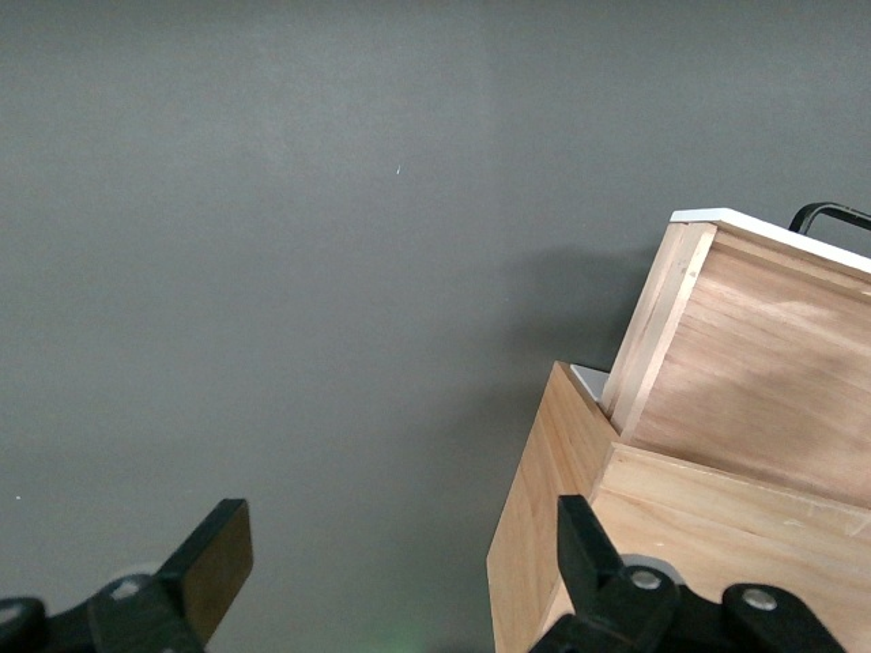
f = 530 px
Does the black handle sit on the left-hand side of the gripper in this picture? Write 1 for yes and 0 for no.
0
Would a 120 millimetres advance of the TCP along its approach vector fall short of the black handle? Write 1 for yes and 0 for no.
1
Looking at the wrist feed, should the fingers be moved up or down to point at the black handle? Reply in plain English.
Up, in the image.
